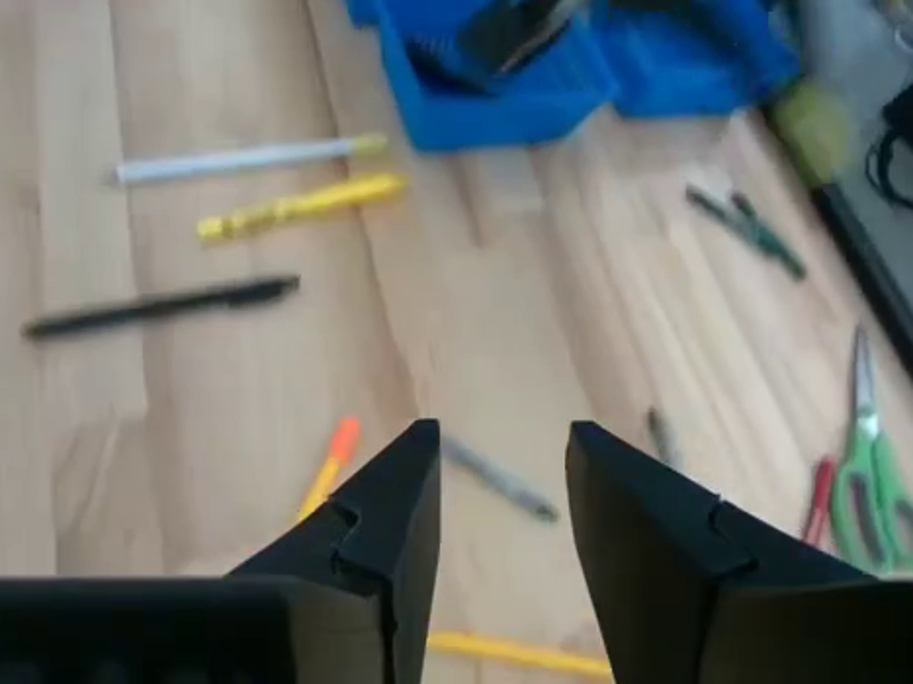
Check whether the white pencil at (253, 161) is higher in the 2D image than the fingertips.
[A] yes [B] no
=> [A]
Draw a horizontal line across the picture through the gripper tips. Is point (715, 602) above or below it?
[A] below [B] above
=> [A]
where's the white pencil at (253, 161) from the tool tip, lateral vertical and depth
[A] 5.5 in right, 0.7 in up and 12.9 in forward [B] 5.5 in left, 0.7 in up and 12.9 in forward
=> [B]
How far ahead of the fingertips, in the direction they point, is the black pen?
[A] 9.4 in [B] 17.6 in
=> [A]
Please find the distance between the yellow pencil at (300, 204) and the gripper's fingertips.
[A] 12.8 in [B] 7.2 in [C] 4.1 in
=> [A]
